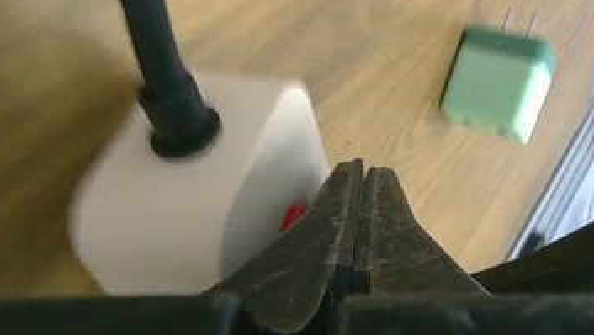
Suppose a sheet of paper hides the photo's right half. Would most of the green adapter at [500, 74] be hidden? Yes.
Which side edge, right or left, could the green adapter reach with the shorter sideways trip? Right.
